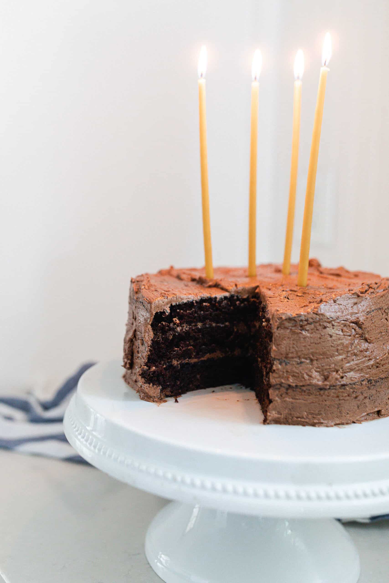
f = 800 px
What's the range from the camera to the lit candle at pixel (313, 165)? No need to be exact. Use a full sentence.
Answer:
From the viewpoint of this photo, the lit candle at pixel (313, 165) is 0.42 metres away.
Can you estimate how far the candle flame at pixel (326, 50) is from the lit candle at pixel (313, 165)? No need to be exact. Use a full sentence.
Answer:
The distance of the lit candle at pixel (313, 165) from the candle flame at pixel (326, 50) is about 0.06 metres.
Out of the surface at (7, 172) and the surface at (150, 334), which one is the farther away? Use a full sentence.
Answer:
Comparing the surface at (7, 172) with the surface at (150, 334), the object at greater depth is the surface at (7, 172).
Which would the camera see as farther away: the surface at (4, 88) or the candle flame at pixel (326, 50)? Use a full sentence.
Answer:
In this photo, of the surface at (4, 88) and the candle flame at pixel (326, 50), the more distant one is the surface at (4, 88).
